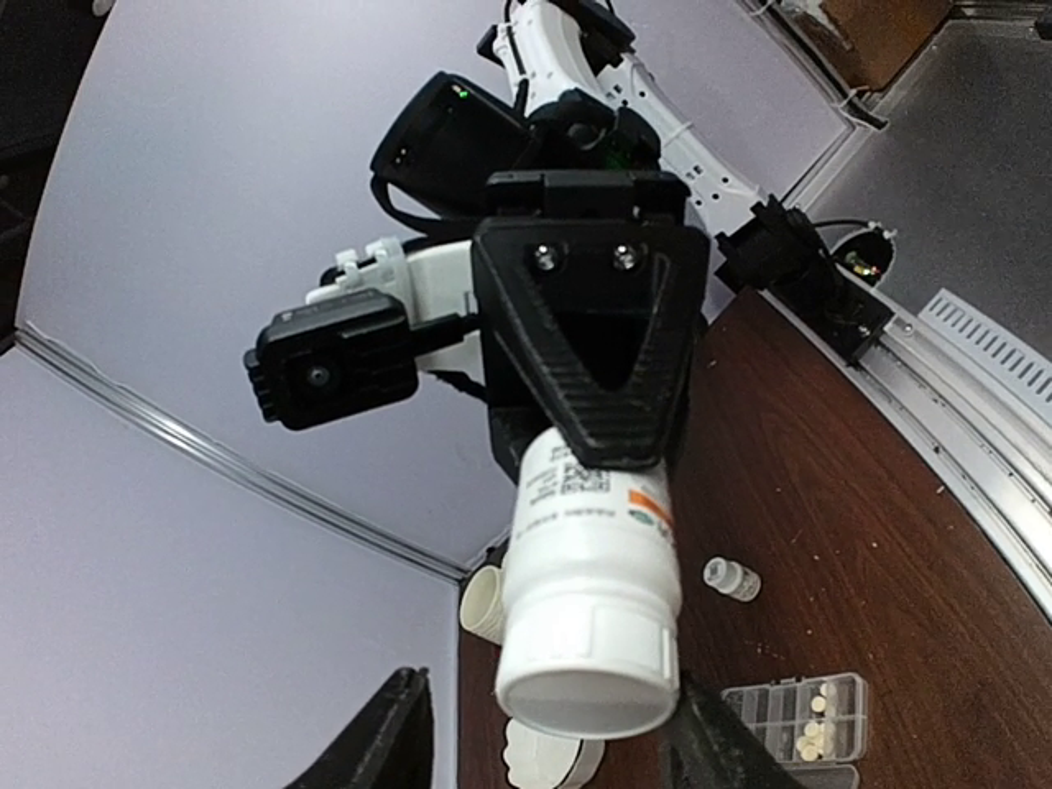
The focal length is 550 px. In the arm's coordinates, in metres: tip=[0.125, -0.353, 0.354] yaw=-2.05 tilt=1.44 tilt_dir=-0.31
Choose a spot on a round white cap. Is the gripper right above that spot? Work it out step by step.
Round white cap: at (589, 664)
Spot straight below the gripper: (990, 765)
Error right in the image ≈ 0.024 m (as if seen from straight overhead; perspective puts the point's pixel left of the landing spot)
Error up in the image ≈ -0.005 m (as if seen from straight overhead; perspective puts the point's pixel above the landing spot)
Image right, in the arm's axes = (cos(yaw), sin(yaw)) = (cos(-2.05), sin(-2.05)) = (-0.461, -0.887)
Image up, in the arm's axes = (-sin(yaw), cos(yaw)) = (0.887, -0.461)
Move = error right × image right + error up × image up = 0.024 × (-0.461, -0.887) + (-0.005) × (0.887, -0.461) = (-0.015, -0.019) m
Goal = tip + move = (0.125, -0.353) + (-0.015, -0.019) = (0.110, -0.372) m
Distance to move = √((-0.015)² + (-0.019)²) = 0.024 m
Lined up (within 0.02 m)? 0.024 ≥ 0.02, so no
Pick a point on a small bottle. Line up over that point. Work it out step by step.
Small bottle: at (732, 579)
Spot straight below the gripper: (990, 765)
Error right in the image ≈ -0.128 m
Error up in the image ≈ 0.223 m
Image right, in the arm's axes = (cos(yaw), sin(yaw)) = (cos(-2.05), sin(-2.05)) = (-0.461, -0.887)
Image up, in the arm's axes = (-sin(yaw), cos(yaw)) = (0.887, -0.461)
Move = error right × image right + error up × image up = -0.128 × (-0.461, -0.887) + 0.223 × (0.887, -0.461) = (0.257, 0.011) m
Goal = tip + move = (0.125, -0.353) + (0.257, 0.011) = (0.382, -0.342) m
Distance to move = √(0.257² + 0.011²) = 0.257 m
Lined up before the move (within 0.02 m)? 0.257 ≥ 0.02, so no
